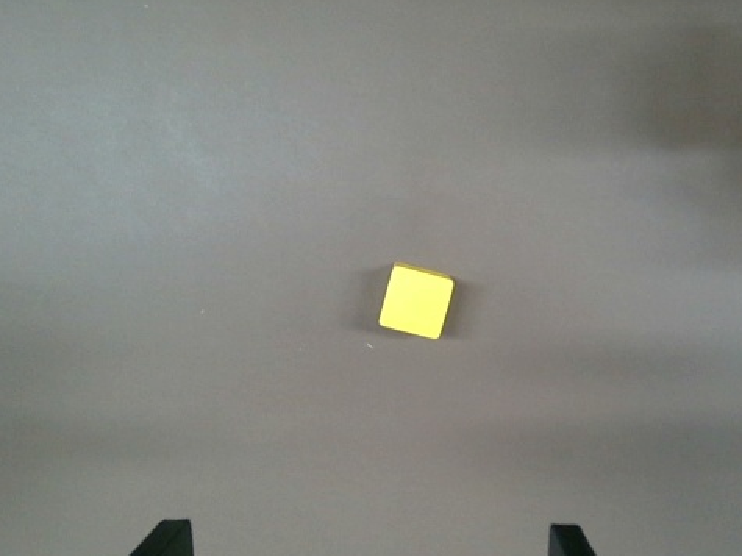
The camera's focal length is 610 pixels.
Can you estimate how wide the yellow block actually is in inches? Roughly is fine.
2 inches
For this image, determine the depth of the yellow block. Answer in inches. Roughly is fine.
19 inches
